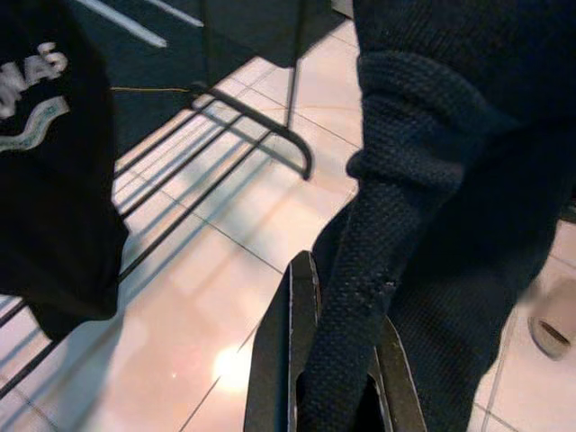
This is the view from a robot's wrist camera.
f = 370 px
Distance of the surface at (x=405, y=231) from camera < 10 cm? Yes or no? yes
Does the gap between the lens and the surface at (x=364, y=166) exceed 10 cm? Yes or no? no
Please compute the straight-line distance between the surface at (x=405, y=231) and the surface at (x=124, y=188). ~109.2 cm
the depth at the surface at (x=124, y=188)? It's 103.5 cm away.
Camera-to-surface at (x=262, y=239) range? About 101.8 cm.
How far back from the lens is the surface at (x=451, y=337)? It's about 9.7 cm away.
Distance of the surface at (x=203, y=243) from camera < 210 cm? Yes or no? yes
